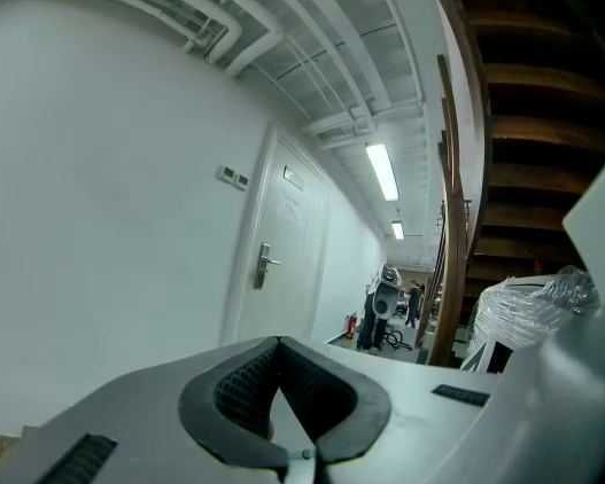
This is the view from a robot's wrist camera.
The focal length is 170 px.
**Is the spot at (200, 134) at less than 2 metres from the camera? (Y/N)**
Y

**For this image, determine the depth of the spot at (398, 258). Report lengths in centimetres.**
528.5 centimetres

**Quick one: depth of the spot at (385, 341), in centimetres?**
305.1 centimetres

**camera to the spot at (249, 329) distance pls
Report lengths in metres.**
1.252 metres

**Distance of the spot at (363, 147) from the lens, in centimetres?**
228.0 centimetres

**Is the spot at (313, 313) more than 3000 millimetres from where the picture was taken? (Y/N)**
N

